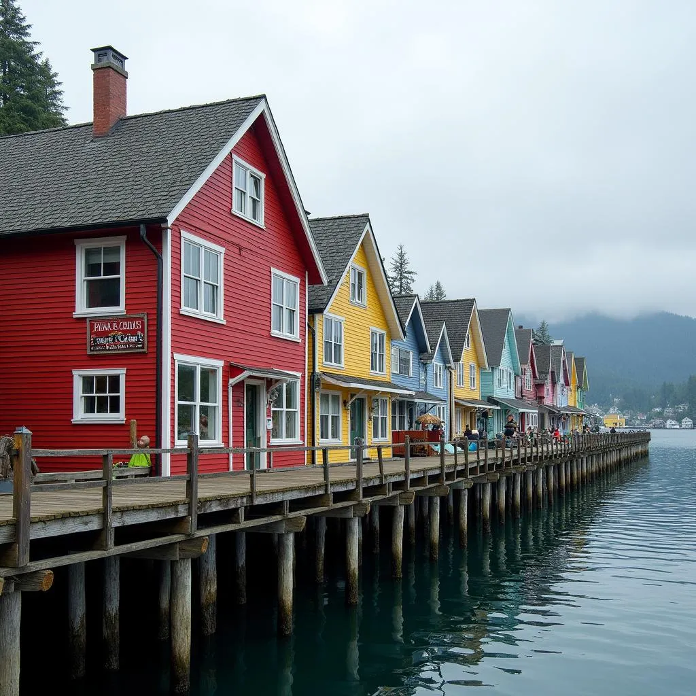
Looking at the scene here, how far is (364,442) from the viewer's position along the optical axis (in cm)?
3462

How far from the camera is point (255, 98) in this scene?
76.5 feet

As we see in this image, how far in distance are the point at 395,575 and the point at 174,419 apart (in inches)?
267

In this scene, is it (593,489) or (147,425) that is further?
(593,489)

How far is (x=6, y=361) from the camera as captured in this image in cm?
2072

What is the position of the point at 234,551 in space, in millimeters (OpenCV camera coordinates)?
(-2414, 4316, 18344)

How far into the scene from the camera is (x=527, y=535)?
30953mm

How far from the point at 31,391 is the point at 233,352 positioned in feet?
16.9

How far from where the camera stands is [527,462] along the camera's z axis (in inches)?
1444

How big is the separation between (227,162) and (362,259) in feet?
41.2

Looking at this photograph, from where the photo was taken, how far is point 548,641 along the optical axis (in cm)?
1650

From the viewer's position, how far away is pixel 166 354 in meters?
19.4

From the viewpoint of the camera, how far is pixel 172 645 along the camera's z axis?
1249 centimetres

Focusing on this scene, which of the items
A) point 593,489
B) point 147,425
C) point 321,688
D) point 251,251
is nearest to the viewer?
point 321,688

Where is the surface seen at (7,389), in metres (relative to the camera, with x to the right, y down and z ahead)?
(-8.13, 0.98, 20.62)

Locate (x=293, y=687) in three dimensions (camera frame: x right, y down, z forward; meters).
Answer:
(-0.86, 5.33, 13.59)

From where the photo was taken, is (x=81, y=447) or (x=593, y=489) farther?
(x=593, y=489)

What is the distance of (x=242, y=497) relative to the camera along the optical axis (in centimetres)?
1411

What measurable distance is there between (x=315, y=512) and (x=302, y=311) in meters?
11.3

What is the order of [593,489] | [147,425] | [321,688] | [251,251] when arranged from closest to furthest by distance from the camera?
[321,688] < [147,425] < [251,251] < [593,489]

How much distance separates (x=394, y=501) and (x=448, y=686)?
793 cm

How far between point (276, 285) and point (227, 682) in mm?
14040
